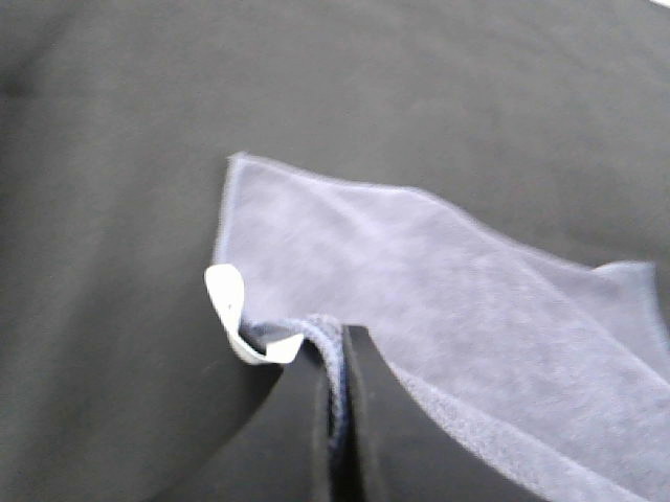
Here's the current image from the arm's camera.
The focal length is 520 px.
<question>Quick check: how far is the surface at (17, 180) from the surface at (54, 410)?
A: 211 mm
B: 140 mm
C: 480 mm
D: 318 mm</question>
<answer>B</answer>
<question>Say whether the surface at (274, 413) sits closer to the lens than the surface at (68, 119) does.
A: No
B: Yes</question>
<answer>B</answer>
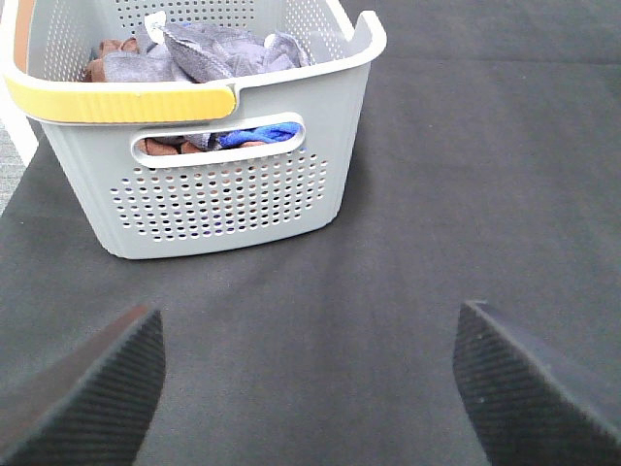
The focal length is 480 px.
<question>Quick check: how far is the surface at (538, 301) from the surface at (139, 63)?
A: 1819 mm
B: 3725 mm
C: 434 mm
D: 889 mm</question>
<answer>C</answer>
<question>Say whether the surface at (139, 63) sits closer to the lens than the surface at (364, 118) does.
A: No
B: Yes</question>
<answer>B</answer>
